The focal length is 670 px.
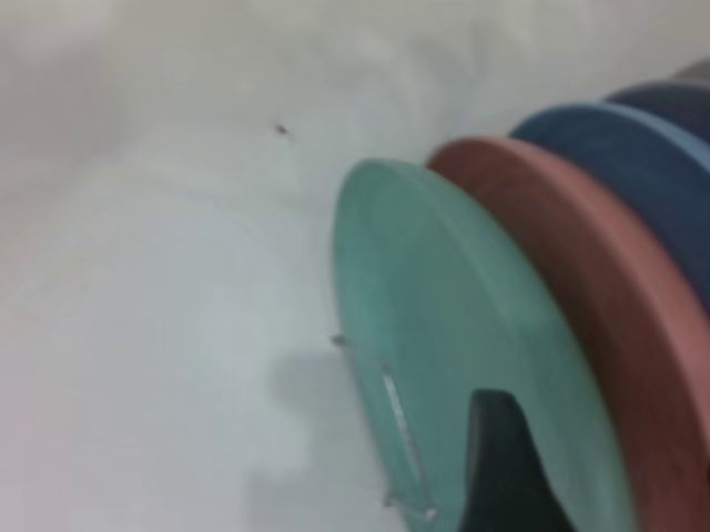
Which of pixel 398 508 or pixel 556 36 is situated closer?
pixel 398 508

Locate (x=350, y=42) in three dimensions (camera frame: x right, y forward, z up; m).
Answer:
(0.001, 0.372, 0.126)

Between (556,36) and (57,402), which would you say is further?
(556,36)

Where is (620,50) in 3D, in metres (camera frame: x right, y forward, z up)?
(0.157, 0.394, 0.128)

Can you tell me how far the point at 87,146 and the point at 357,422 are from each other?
19.9 cm

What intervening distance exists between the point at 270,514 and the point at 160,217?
16.1cm

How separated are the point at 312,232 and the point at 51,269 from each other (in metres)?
0.132

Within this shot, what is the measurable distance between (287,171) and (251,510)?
175 millimetres

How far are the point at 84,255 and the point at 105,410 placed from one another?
0.078 meters

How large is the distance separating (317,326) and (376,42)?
0.525 ft

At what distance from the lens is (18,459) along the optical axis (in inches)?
12.95

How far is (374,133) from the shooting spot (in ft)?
1.209

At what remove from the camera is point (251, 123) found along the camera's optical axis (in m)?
0.360

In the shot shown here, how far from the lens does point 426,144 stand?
372 millimetres

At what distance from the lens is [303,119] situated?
1.194 feet

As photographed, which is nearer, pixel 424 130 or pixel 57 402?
pixel 57 402

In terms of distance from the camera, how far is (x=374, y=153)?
0.367 m

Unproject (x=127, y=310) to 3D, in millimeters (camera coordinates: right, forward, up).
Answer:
(-112, 342, -20)

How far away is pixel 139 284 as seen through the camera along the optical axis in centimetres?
34.4

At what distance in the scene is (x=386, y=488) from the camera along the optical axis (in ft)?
1.143

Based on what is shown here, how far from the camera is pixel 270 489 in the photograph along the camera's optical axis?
1.122 feet
